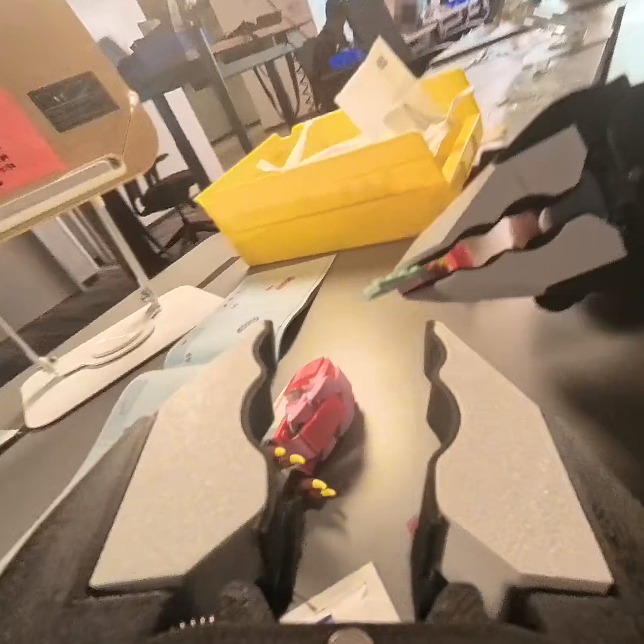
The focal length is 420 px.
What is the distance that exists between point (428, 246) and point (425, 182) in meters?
0.237

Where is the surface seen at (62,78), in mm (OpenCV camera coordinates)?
(-251, -235, 473)

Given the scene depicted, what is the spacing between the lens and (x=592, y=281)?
189 millimetres

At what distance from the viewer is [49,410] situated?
0.432 meters

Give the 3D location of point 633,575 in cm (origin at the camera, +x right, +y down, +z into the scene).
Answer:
(4.6, 3.8, 5.5)

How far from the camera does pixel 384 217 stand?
0.452 meters

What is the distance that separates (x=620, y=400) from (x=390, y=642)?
202 mm

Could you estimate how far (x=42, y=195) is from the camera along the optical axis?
1.398 ft

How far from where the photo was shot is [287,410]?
0.768 feet

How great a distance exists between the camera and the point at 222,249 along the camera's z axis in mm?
708

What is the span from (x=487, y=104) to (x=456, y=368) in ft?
2.725

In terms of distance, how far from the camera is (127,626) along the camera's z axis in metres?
0.054

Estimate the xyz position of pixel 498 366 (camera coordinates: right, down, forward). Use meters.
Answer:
(0.109, 0.028, 0.247)

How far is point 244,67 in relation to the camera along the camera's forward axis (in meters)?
2.442

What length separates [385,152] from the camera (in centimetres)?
40.1
